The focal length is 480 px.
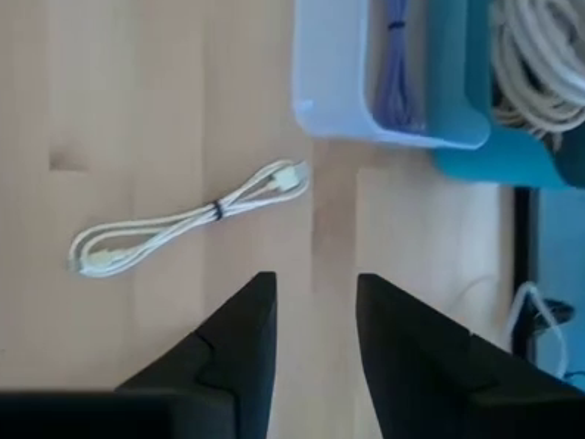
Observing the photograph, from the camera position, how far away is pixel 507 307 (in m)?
0.542

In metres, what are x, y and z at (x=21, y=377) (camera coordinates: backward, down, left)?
(-0.258, 0.087, 0.150)

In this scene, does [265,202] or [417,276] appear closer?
[265,202]

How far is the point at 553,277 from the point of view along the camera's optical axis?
222.6cm

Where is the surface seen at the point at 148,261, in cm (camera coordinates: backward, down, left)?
(-29.8, 2.6, 9.1)

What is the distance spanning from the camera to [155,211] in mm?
301

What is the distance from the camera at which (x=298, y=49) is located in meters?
0.358

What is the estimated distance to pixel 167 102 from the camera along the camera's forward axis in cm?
30.3

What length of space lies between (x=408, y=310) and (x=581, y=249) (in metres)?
2.697

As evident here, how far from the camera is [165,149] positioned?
303 millimetres

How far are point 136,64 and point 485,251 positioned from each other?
1.304 ft

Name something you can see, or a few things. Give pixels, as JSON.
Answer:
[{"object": "cream-white bundled cable", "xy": [187, 220]}]

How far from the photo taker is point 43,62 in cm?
25.9

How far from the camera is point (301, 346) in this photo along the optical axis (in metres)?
0.372

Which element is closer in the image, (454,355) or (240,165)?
(454,355)

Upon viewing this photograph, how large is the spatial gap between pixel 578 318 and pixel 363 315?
8.879 ft

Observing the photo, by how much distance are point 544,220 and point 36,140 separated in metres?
0.522

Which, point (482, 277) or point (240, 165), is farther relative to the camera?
point (482, 277)
